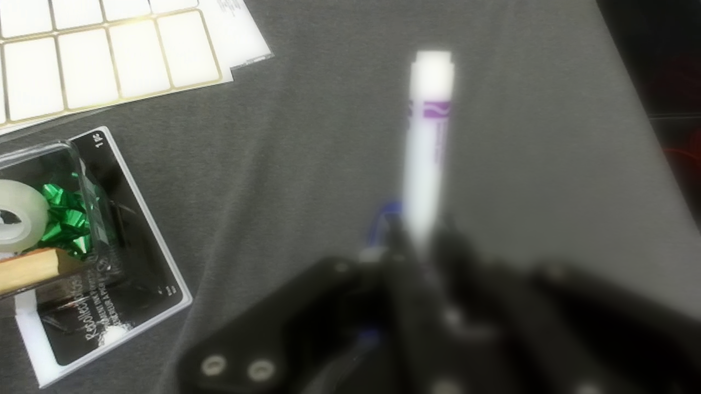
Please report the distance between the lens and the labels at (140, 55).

approximately 43.1 cm

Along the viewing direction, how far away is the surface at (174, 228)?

approximately 36.7 cm

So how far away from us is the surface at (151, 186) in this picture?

approximately 37.9 cm

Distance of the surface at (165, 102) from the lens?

approximately 41.4 cm

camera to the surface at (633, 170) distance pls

approximately 45.9 cm

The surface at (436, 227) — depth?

approximately 16.4 cm

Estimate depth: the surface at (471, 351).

approximately 8.9 cm

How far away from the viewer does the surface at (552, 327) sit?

approximately 8.9 cm

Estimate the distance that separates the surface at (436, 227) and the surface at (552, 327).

approximately 7.7 cm

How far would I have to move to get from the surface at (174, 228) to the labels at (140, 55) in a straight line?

approximately 20.3 cm

